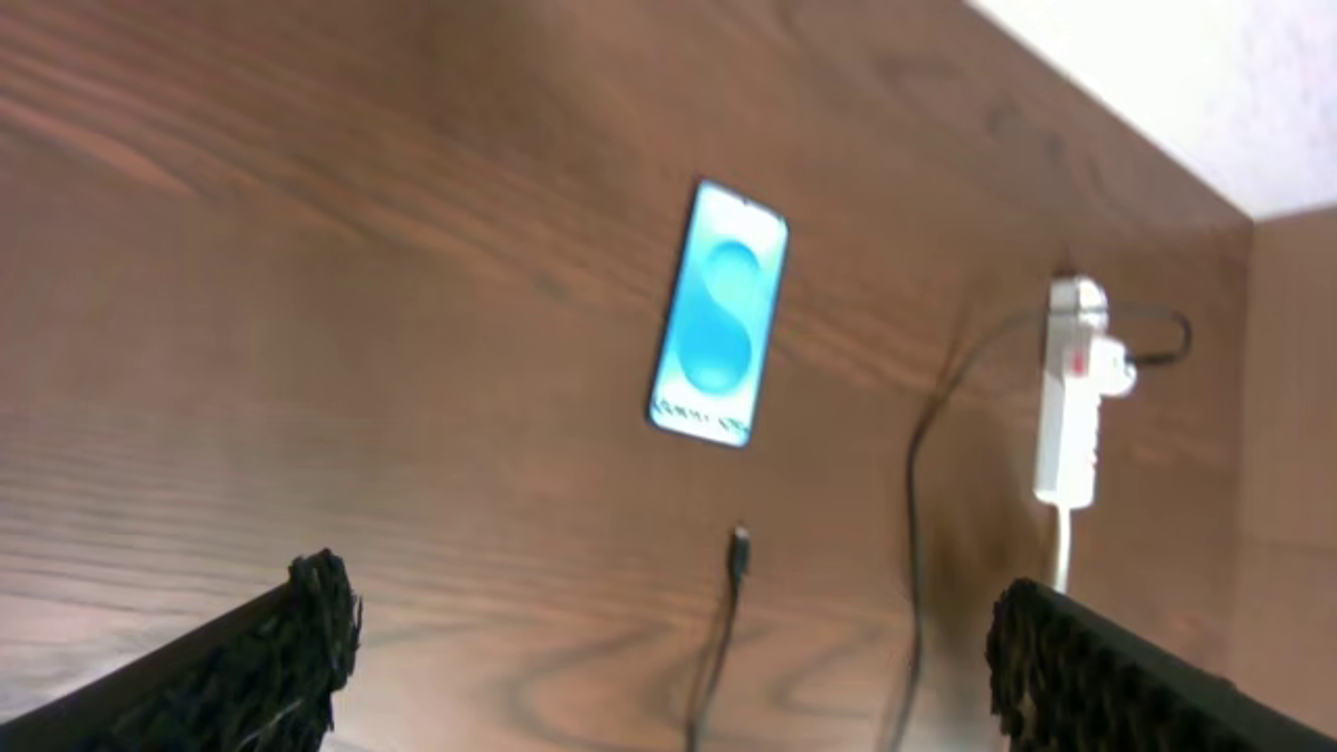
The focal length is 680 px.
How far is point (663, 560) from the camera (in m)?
0.416
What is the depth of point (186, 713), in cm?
6.7
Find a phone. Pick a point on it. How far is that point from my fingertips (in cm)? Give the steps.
Where the fingertips would meet: at (665, 617), depth ~ 9.5 cm
Phone: at (717, 335), depth ~ 42.8 cm
Forward = object depth - fingertip depth = 42.8 - 9.5 = 33.3 cm
Right of the fingertips ~ 2.9 cm
Down from the fingertips ~ -6.0 cm
Total distance = sqrt(forward**2 + right**2 + down**2) = sqrt(33.3**2 + 2.9**2 + (-6.0)**2) = 34.0 cm
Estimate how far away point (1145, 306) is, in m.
0.737
